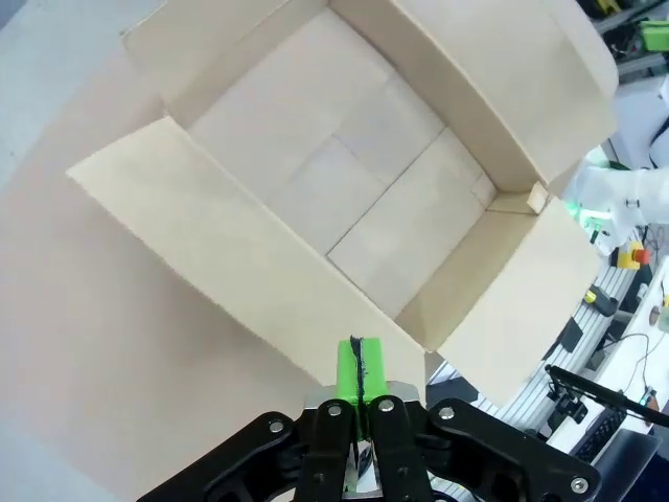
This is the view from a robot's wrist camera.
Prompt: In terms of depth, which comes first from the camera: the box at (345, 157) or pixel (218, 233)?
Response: Pixel (218, 233).

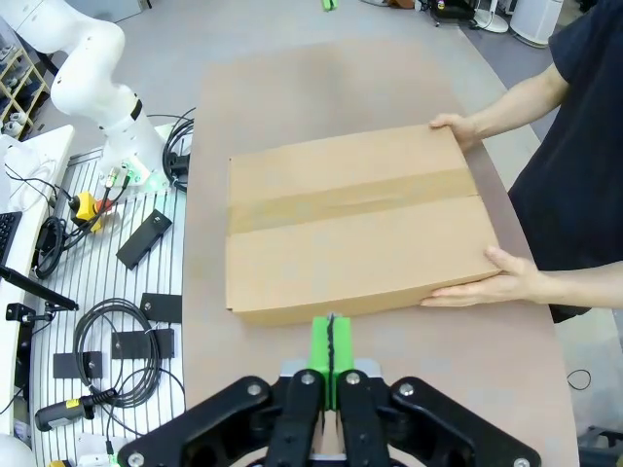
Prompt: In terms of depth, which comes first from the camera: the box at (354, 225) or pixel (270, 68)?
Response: The box at (354, 225).

